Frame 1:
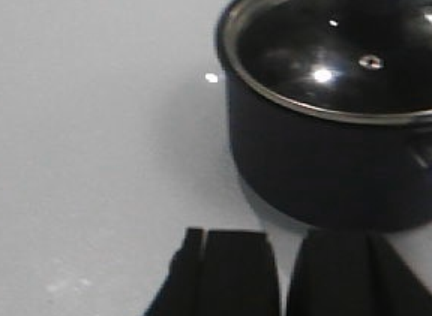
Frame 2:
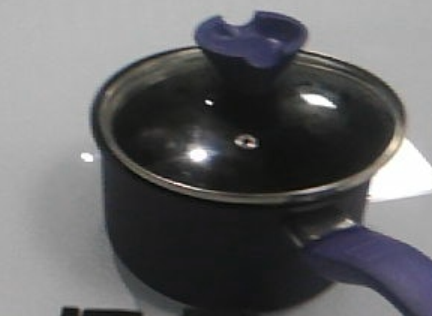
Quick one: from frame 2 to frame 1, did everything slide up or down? Up
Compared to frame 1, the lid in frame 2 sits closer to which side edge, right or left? Left
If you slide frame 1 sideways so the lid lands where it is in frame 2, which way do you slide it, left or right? Left
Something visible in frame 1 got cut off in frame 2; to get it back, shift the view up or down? Down
